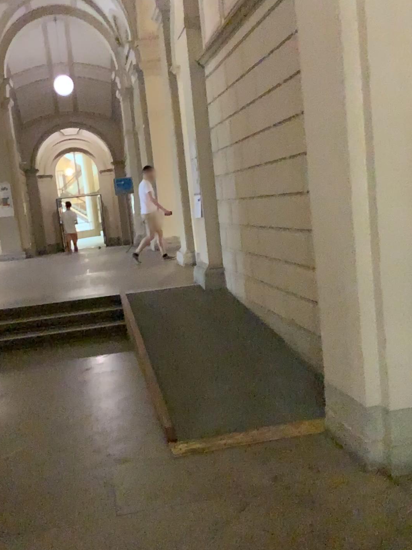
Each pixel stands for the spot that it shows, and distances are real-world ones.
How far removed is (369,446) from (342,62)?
1.94 m

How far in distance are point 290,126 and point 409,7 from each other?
1900 mm

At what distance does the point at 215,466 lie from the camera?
344 cm

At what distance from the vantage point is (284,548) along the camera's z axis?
2581 mm

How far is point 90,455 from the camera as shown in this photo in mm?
3753

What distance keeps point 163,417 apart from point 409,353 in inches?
69.1

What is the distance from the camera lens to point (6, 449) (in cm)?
396

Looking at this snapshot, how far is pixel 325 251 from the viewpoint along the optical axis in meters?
3.52

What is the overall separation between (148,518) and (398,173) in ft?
6.73

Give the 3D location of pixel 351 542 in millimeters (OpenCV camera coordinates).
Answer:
(609, 1116, 2583)

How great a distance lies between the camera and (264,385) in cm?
456

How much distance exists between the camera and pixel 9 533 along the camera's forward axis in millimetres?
2892

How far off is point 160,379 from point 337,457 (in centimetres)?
170

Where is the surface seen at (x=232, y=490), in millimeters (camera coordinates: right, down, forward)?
(137, 1099, 3148)

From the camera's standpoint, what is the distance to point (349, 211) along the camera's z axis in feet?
10.3

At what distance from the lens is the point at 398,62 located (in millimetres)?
2951

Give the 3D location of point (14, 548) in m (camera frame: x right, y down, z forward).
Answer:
(-0.87, 1.24, 2.76)
